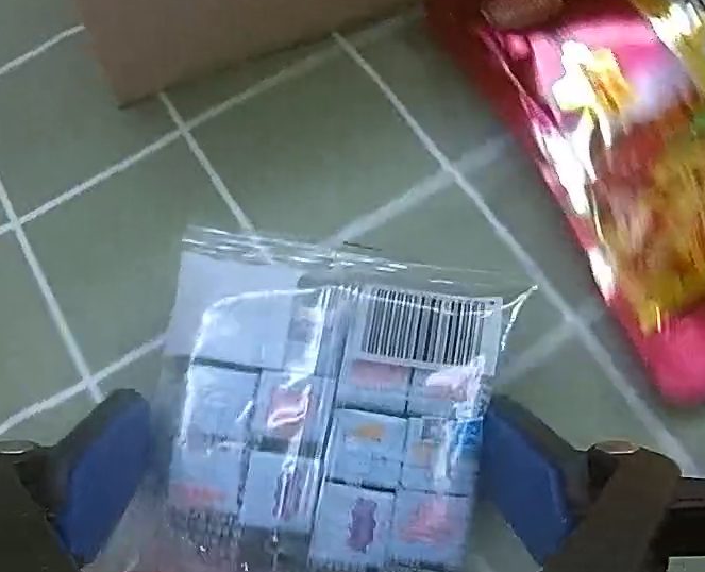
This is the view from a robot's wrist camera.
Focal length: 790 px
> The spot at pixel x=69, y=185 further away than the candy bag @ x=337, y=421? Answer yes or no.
yes
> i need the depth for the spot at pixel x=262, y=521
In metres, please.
The distance between the lens and the spot at pixel x=262, y=521 is 0.137 m.
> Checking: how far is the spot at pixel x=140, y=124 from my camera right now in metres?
The z-distance from the camera to the spot at pixel x=140, y=124 is 0.197 m.
